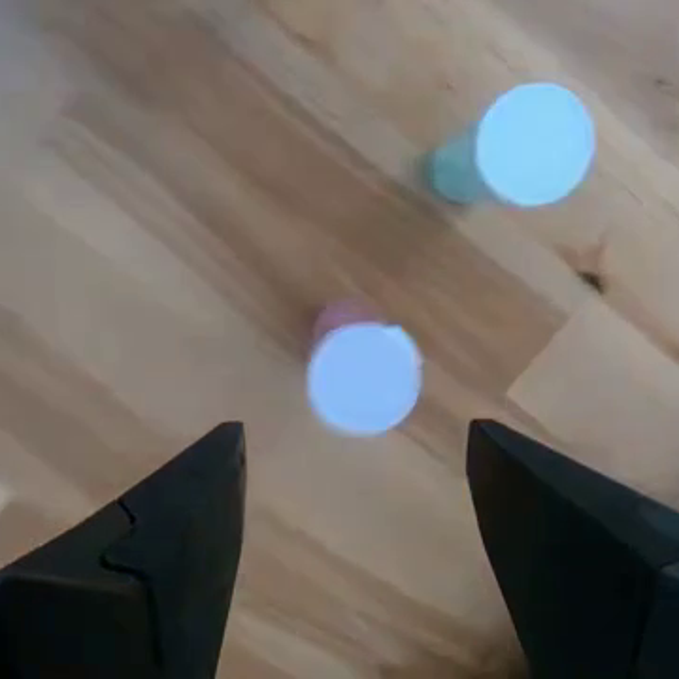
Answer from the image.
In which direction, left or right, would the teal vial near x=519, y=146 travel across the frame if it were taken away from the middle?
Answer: right
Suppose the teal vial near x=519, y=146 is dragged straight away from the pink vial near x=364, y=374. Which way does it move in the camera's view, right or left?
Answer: right
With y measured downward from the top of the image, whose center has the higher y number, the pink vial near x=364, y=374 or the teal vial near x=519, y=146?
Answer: the pink vial
